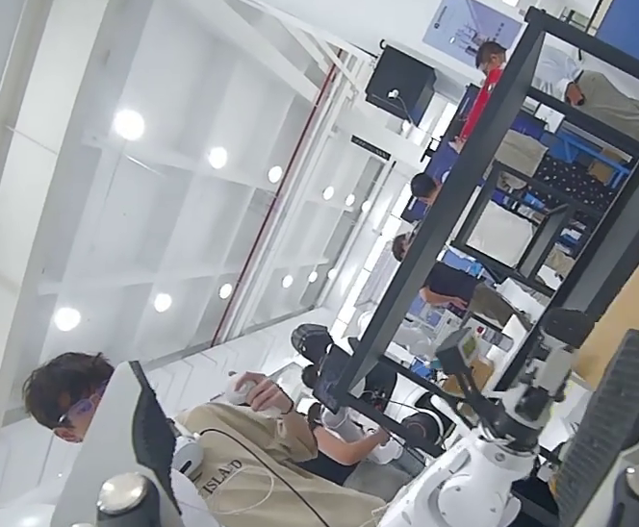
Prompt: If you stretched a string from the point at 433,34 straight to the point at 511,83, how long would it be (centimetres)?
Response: 299.2

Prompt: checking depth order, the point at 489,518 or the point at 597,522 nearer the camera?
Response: point at 597,522

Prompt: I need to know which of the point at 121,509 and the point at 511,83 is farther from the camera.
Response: point at 511,83

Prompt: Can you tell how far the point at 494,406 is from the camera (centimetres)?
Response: 48.6

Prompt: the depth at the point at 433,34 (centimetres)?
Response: 340.5

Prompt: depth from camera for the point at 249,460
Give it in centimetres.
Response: 98.1

